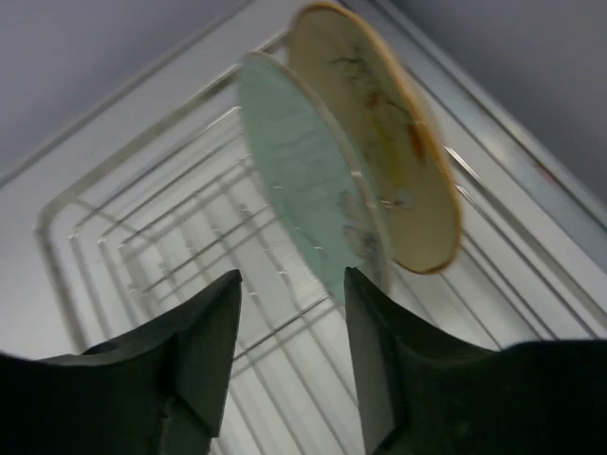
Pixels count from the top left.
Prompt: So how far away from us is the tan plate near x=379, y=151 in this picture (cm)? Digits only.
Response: 25.7

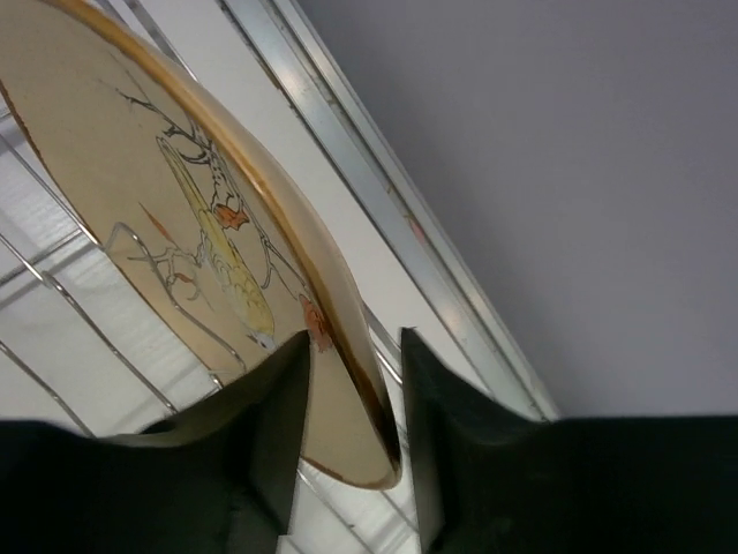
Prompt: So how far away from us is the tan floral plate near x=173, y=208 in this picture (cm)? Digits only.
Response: 15.6

